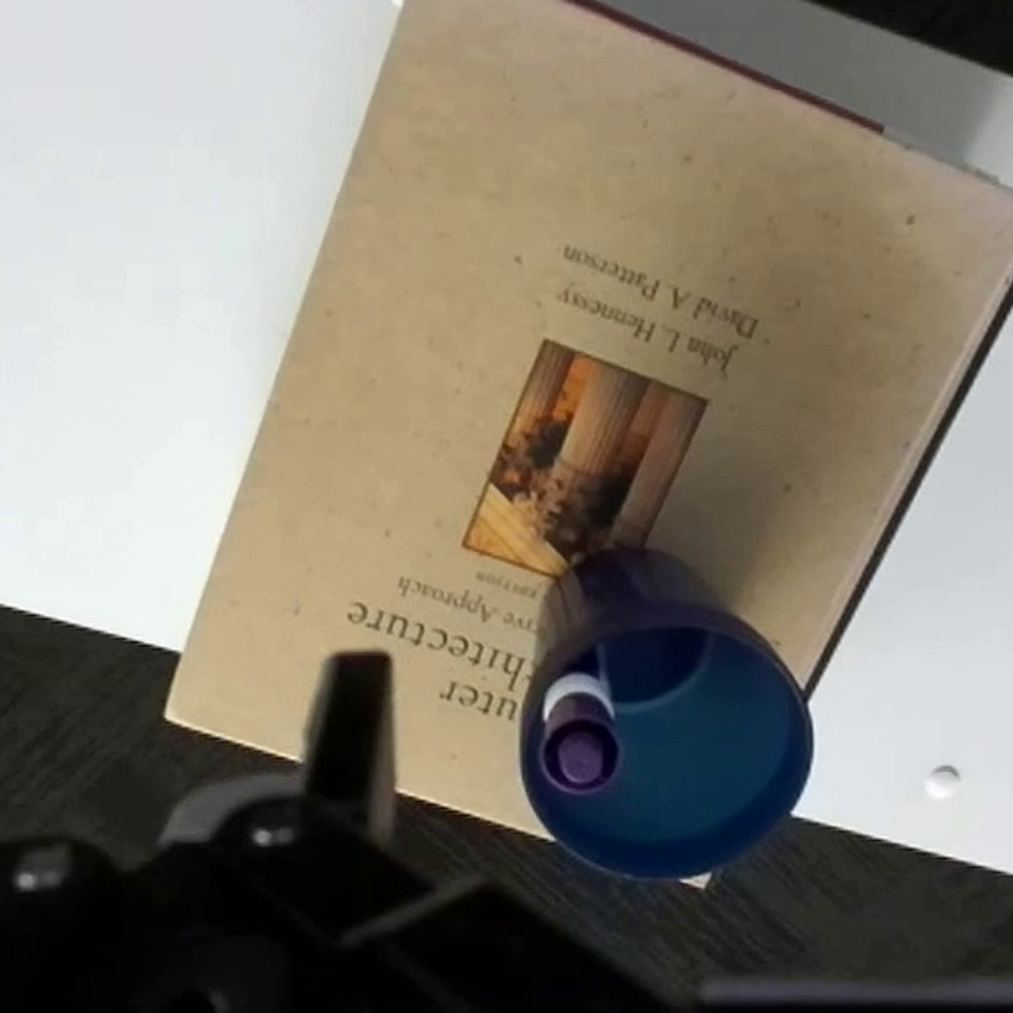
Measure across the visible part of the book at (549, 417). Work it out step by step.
True size ~ 18.9 cm
Endpoints: (293, 331), (889, 533)
Apparent size = sqrt((889 - 293)**2 + (533 - 331)**2) = 629 px
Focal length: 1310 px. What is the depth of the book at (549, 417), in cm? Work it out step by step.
Distance from the camera = focal length * true size / apparent size = 1310 * 18.9 / 629 = 39.4 cm
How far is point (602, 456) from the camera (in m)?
0.391
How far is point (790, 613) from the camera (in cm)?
41.0
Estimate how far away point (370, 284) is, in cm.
37.1
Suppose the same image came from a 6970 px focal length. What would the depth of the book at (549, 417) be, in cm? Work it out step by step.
Distance from the camera = focal length * true size / apparent size = 6970 * 18.9 / 629 = 209.4 cm
